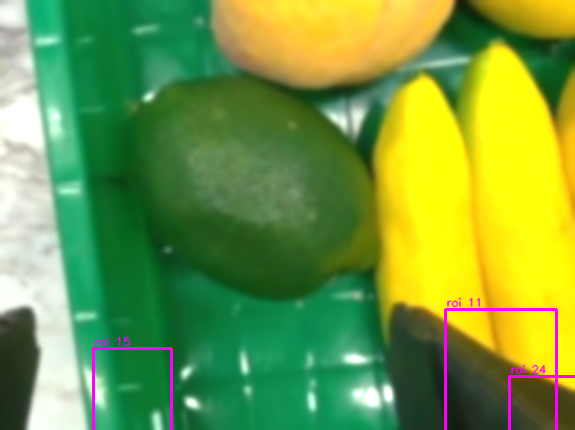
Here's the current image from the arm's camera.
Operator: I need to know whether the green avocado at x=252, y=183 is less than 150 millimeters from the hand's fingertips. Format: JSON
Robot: {"answer": true}
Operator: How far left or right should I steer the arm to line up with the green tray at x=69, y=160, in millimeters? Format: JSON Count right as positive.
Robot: {"right_mm": -45}
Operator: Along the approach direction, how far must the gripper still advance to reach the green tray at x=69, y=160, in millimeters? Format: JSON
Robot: {"answer_mm": 69}
